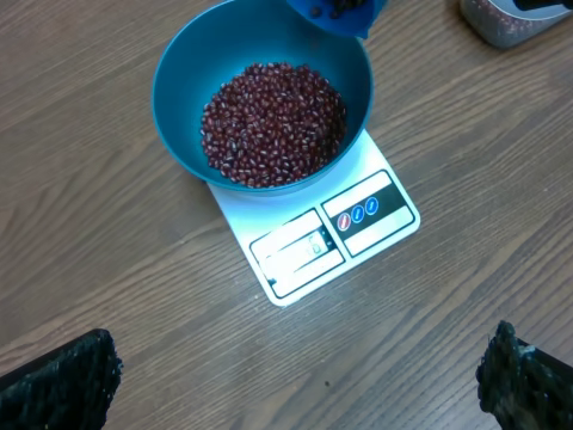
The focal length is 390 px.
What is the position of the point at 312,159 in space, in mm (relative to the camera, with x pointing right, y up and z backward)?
(22, 46, -323)

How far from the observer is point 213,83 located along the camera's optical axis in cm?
35.4

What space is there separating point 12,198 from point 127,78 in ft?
0.556

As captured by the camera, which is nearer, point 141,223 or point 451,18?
point 141,223

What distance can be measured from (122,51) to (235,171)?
0.748 ft

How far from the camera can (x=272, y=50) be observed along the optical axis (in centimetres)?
35.3

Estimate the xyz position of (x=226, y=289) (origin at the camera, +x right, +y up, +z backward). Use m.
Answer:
(-0.054, -0.068, -0.355)

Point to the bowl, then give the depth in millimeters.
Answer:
[182, 72], 324 millimeters

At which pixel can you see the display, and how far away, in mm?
(296, 249), 340 mm

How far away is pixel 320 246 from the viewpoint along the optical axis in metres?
0.339

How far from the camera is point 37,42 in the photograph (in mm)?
455

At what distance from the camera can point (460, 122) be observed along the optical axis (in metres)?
0.374

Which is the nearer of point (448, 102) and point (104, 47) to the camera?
point (448, 102)

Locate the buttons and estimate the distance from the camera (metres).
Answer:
(358, 215), 0.342 metres

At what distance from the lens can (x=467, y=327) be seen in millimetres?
324

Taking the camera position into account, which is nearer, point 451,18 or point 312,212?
point 312,212

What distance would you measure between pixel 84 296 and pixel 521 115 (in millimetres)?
454

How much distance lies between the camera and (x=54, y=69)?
0.442m

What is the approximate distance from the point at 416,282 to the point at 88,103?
0.382 metres

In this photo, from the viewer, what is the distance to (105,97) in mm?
425
